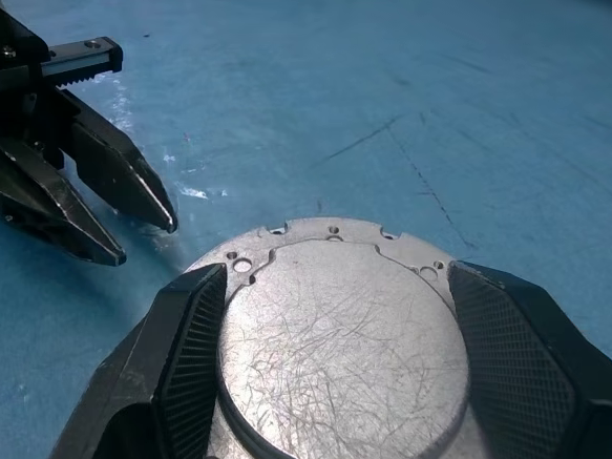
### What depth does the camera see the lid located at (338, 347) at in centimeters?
9.2

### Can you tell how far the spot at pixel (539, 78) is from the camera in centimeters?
28.4

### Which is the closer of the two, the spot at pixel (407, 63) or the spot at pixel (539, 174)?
spot at pixel (539, 174)

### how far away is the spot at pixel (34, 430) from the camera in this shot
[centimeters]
11.5

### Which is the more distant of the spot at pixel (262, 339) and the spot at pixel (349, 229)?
spot at pixel (349, 229)

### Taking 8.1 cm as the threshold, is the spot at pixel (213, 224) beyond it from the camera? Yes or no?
Yes

